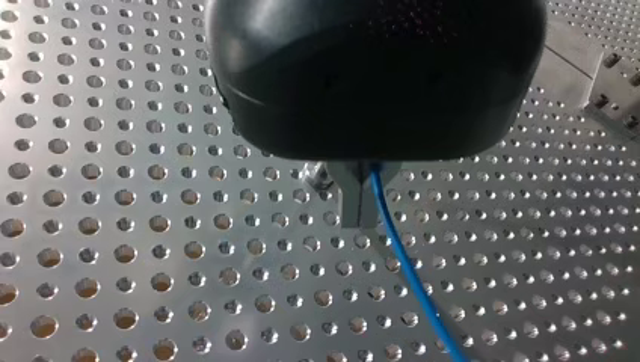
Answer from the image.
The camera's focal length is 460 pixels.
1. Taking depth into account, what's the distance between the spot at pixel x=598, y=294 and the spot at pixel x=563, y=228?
Estimated: 0.045 metres.
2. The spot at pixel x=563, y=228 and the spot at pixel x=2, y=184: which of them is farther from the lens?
It's the spot at pixel x=563, y=228.
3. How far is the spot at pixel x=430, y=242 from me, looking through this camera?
About 0.259 metres.
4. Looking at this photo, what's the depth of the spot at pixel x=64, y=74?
Around 0.236 metres.
